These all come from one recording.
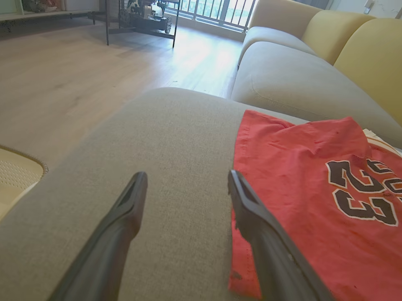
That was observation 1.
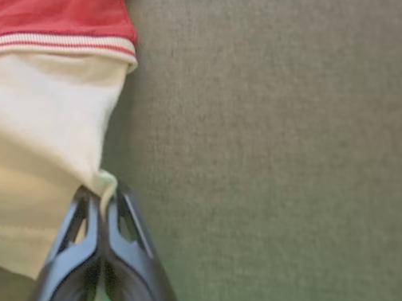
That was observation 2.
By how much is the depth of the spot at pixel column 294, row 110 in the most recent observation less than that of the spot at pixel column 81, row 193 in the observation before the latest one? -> 4.9 centimeters
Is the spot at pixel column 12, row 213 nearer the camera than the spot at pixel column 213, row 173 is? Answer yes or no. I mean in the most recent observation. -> yes
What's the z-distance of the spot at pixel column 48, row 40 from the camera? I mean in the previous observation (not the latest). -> 162.2 centimeters
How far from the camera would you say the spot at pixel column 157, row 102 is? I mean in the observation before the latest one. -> 40.6 centimeters
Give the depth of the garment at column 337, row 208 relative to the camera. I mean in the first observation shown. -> 25.4 centimeters
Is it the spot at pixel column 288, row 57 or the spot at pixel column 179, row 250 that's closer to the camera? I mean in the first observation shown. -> the spot at pixel column 179, row 250
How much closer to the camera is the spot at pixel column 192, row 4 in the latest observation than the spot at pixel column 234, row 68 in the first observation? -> 186.2 centimeters
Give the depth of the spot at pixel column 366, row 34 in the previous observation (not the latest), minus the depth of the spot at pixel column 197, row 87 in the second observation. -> 100.4 centimeters
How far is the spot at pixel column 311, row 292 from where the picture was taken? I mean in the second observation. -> 13.7 centimeters
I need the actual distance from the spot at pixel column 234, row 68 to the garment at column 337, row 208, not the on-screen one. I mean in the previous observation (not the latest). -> 202.1 centimeters
